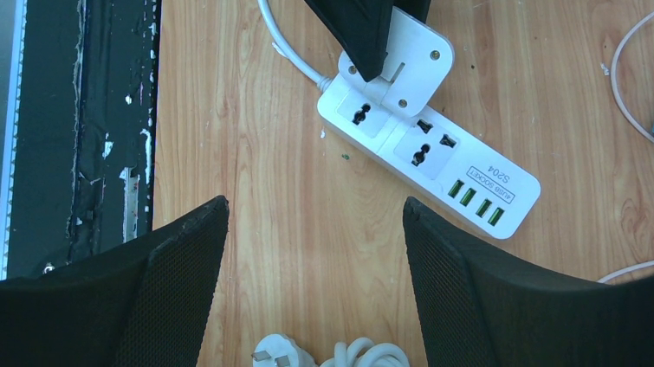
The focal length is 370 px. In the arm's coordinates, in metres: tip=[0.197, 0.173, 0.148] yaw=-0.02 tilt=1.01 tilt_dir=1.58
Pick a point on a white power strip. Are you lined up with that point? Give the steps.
White power strip: at (423, 146)
Where the gripper would land if lowered straight down: (329, 208)
Error right in the picture ~ 0.065 m
Error up in the picture ~ 0.042 m
Picture right, in the arm's axes = (cos(yaw), sin(yaw)) = (cos(-0.02), sin(-0.02)) = (1.000, -0.020)
Picture up, in the arm's axes = (-sin(yaw), cos(yaw)) = (0.020, 1.000)
Move = error right * picture right + error up * picture up = 0.065 * (1.000, -0.020) + 0.042 * (0.020, 1.000) = (0.066, 0.041) m
Goal = tip + move = (0.197, 0.173) + (0.066, 0.041) = (0.263, 0.214) m
Length of the move = sqrt(0.066**2 + 0.041**2) = 0.078 m
Lined up (within 0.02 m)? 0.078 >= 0.02, so no
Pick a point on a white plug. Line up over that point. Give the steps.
White plug: at (280, 347)
Where the gripper would land if lowered straight down: (329, 208)
Error right in the picture ~ -0.032 m
Error up in the picture ~ -0.094 m
Picture right, in the arm's axes = (cos(yaw), sin(yaw)) = (cos(-0.02), sin(-0.02)) = (1.000, -0.020)
Picture up, in the arm's axes = (-sin(yaw), cos(yaw)) = (0.020, 1.000)
Move = error right * picture right + error up * picture up = -0.032 * (1.000, -0.020) + (-0.094) * (0.020, 1.000) = (-0.034, -0.093) m
Goal = tip + move = (0.197, 0.173) + (-0.034, -0.093) = (0.163, 0.080) m
Length of the move = sqrt((-0.034)**2 + (-0.093)**2) = 0.099 m
Lined up already (within 0.02 m)? 0.099 >= 0.02, so no
